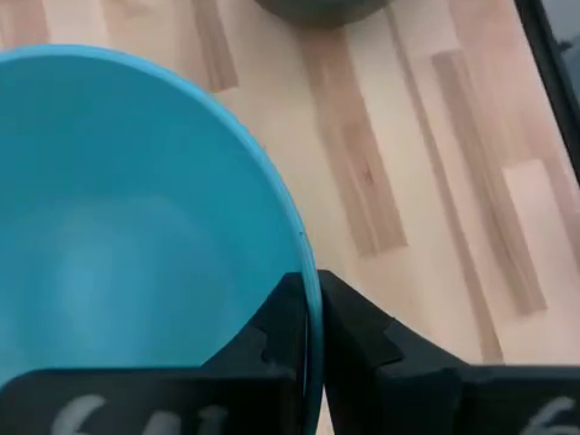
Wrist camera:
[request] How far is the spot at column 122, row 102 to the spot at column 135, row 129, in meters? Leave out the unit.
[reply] 0.011
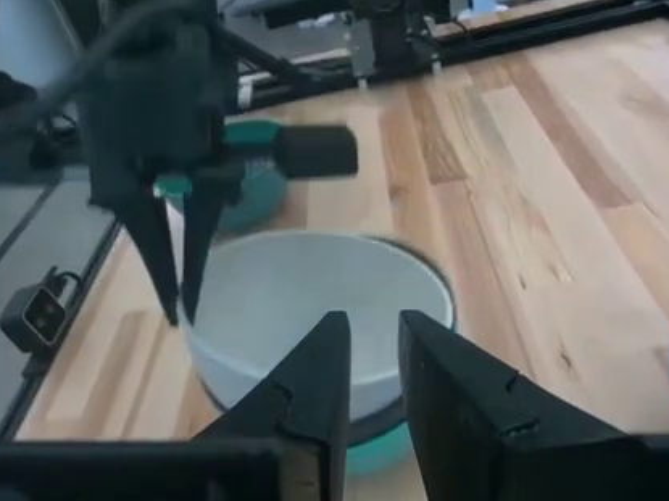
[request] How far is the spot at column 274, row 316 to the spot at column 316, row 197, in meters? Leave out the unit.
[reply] 0.262
